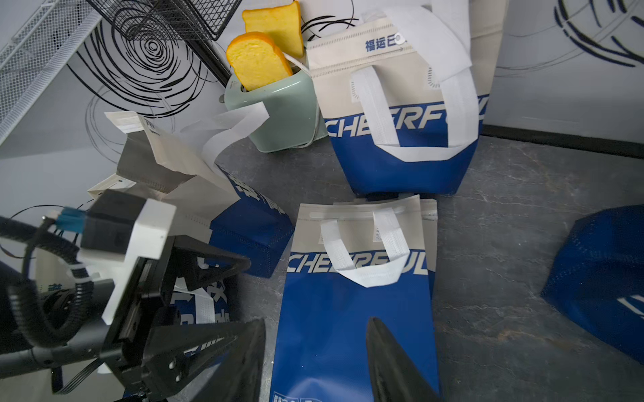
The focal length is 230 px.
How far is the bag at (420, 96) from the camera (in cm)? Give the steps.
Actual span: about 17.9 cm
Edge pixels: (317, 96), (488, 96)
Apparent span = 488 - 317 = 171 px
Depth = focal length * actual span / apparent span = 230 * 17.9 / 171 = 24.1 cm
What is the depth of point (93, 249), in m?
0.15
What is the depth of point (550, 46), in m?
0.30
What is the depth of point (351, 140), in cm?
32.4
